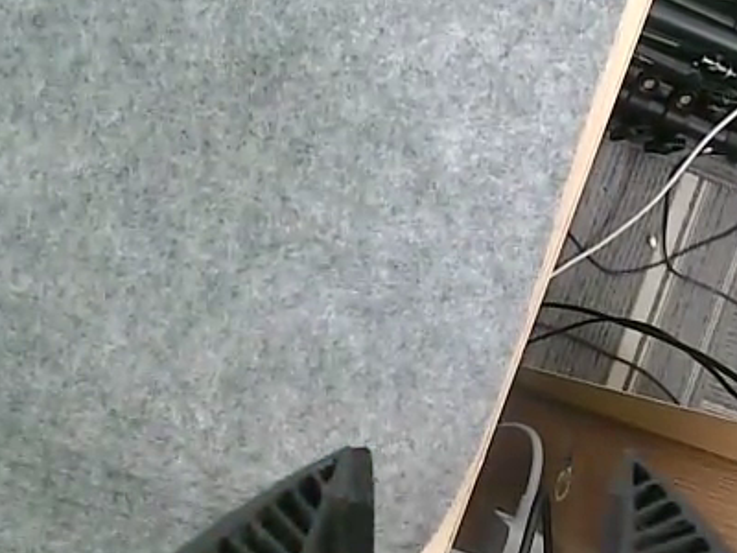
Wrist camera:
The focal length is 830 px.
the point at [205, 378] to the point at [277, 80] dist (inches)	3.6
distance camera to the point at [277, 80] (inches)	10.0
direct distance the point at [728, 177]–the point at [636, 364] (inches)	9.9
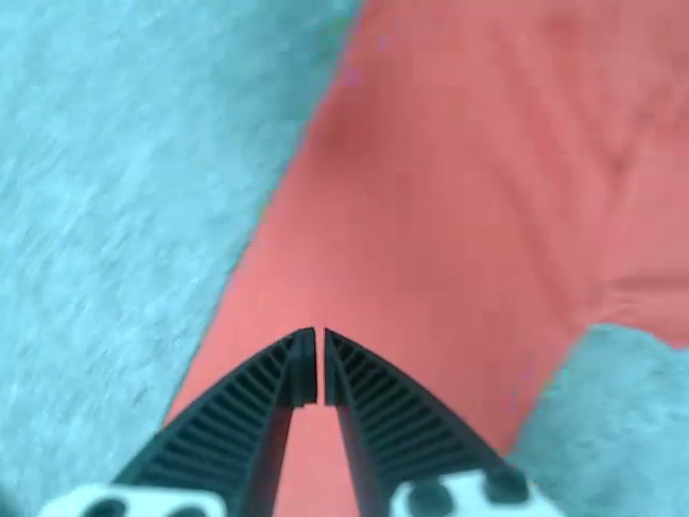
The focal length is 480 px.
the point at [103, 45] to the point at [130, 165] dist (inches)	2.2
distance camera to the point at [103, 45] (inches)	9.0
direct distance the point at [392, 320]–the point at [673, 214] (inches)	4.9
